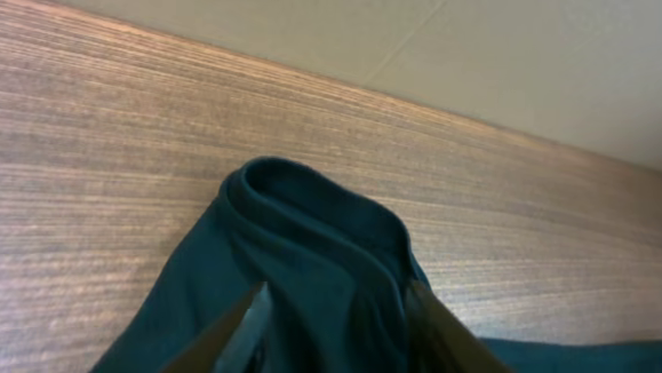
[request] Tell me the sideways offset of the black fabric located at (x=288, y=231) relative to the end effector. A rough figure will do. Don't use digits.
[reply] left: twenty-six millimetres
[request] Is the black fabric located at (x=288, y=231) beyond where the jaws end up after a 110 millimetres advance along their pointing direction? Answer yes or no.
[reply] no
